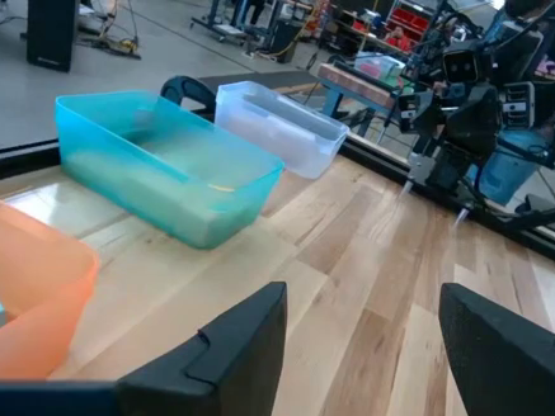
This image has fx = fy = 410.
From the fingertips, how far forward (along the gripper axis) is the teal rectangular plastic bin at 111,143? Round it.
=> 25 centimetres
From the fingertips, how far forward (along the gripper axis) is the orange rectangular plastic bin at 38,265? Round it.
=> 11 centimetres
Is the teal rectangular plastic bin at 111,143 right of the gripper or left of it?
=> Left
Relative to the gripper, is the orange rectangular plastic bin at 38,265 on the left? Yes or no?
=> Yes
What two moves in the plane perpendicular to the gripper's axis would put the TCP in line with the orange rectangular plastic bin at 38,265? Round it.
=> 17 centimetres left / 4 centimetres down
